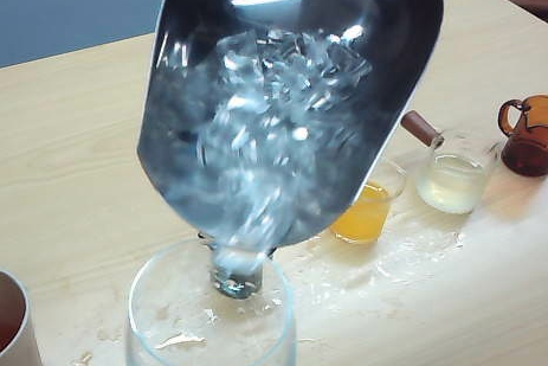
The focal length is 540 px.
> Find the true width of the ice cubes at (259, 136). In mm, please. Tell me briefly.
About 84 mm across.
